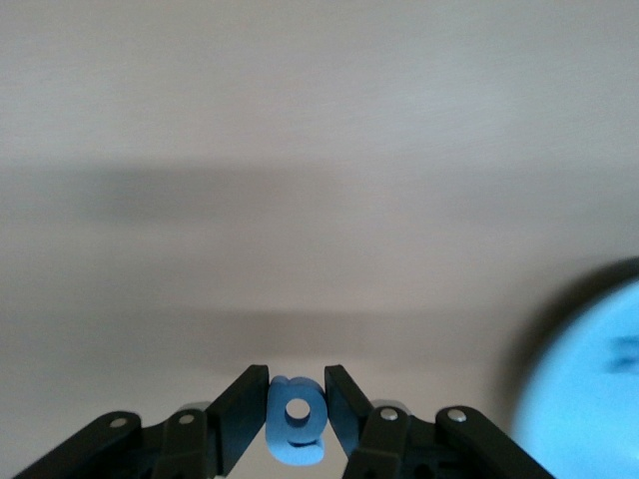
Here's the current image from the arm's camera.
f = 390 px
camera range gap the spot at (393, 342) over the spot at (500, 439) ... 129 mm.
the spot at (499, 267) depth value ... 219 mm.
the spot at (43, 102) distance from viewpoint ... 189 mm.
